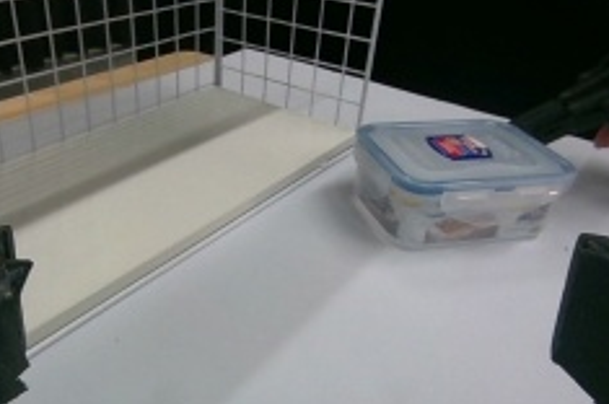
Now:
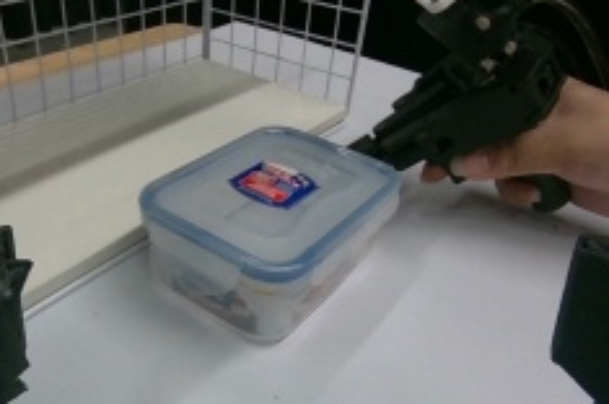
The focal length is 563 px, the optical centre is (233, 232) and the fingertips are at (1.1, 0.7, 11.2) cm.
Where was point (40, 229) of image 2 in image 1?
[60, 256]
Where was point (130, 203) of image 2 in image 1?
[148, 230]
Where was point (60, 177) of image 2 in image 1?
[79, 205]
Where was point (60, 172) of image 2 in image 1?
[79, 200]
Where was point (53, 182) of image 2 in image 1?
[72, 210]
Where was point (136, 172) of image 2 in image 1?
[153, 199]
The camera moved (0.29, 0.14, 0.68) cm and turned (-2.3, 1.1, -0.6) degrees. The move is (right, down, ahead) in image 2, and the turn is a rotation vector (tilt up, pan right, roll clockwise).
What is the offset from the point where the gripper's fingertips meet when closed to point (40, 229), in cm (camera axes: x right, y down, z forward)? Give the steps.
In image 1: (60, 256)
Lens distortion: small
With the camera's turn undone = (60, 256) rotated by (2.3, -1.1, 0.6) degrees = (48, 232)
Parallax in x = 48 - 40 = 8 px, too small to triangulate
Depth by eye ~ 29.8 cm
Right of the camera = (x - centre x) * depth / focal length = (40 - 233) * 29.8 / 563 = -10.2 cm
Down from the camera = (y - centre y) * depth / focal length = (229 - 232) * 29.8 / 563 = -0.2 cm
From the fingertips = (right, down, depth) - fingertips = (-10.2, -0.2, 29.8) - (1.1, 0.7, 11.2) = (-11.3, -0.9, 18.6) cm
Between the fingers? no
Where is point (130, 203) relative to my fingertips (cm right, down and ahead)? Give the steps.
In image 1: (148, 230)
Lens distortion: small
With the camera's turn undone = (148, 230) rotated by (2.3, -1.1, 0.6) degrees = (137, 206)
Parallax in x = 137 - 130 = 7 px, too small to triangulate
Depth by eye ~ 32.5 cm
Right of the camera = (x - centre x) * depth / focal length = (130 - 233) * 32.5 / 563 = -5.9 cm
Down from the camera = (y - centre y) * depth / focal length = (203 - 232) * 32.5 / 563 = -1.7 cm
From the fingertips = (right, down, depth) - fingertips = (-5.9, -1.7, 32.5) - (1.1, 0.7, 11.2) = (-7.0, -2.4, 21.3) cm
Between the fingers? no
